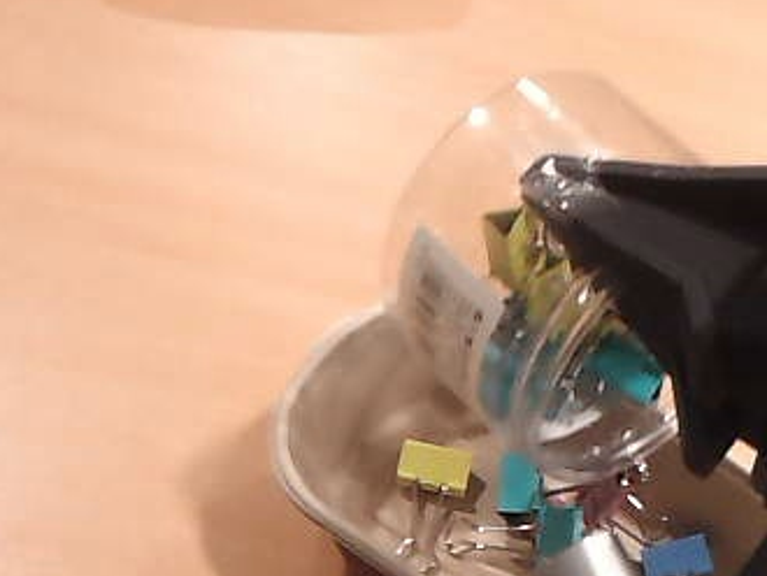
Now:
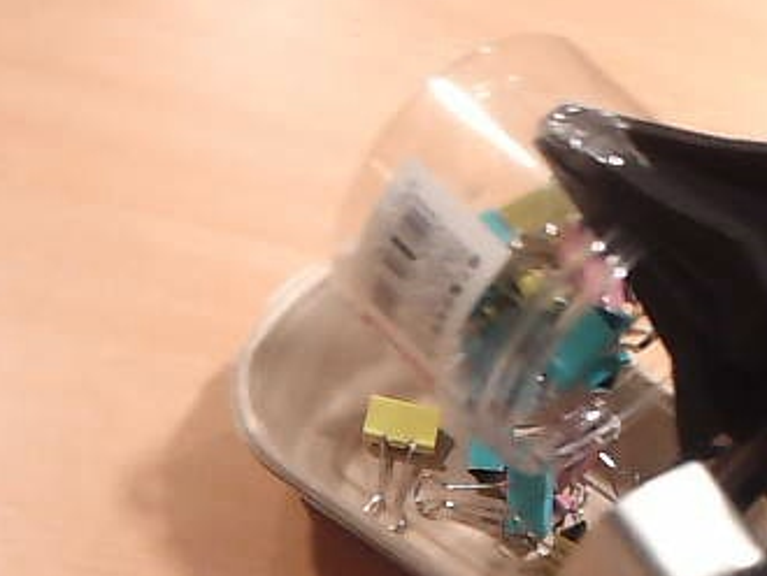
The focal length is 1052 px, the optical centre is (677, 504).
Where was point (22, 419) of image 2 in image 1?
[67, 463]
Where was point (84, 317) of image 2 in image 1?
[128, 364]
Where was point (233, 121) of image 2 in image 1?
[273, 174]
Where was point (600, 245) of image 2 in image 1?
moved
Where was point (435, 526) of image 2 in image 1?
[465, 567]
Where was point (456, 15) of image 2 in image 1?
[488, 68]
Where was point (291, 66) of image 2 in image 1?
[329, 119]
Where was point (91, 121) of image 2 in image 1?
[137, 175]
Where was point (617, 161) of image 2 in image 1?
moved
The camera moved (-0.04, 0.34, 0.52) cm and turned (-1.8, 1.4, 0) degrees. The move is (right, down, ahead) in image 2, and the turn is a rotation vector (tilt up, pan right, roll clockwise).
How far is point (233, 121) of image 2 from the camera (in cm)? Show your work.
Match in image 1: (273, 174)
Lens distortion: small
Without the rotation = (273, 174) rotated by (1.8, -1.4, 0) degrees = (239, 134)
Parallax in y = 134 − 121 = 13 px
Pixels from centre = 134 − 504 = -370 px
Depth = (focal length × move down − pixels from centre × move ahead) ÷ parallax = (1052 × 0.34 − (-370) × 0.52) ÷ 13 = (357.68 − (-192.4)) ÷ 13 = 550.08 ÷ 13 = 42.3 cm
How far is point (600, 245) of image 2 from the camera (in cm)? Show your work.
Match in image 1: it moved, so can't triangulate
Depth ≈ 24.7 cm
